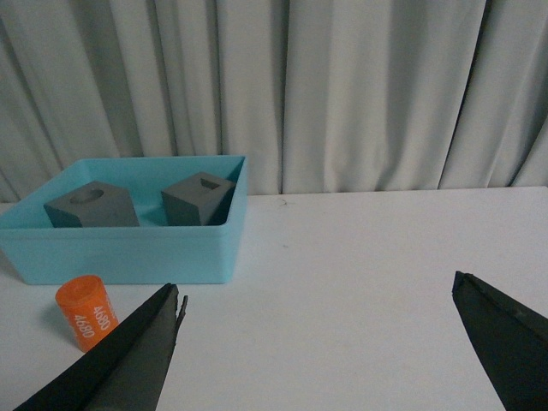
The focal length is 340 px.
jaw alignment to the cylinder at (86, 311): left by 20.7 cm and down by 20.2 cm
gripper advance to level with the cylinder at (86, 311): 17.8 cm
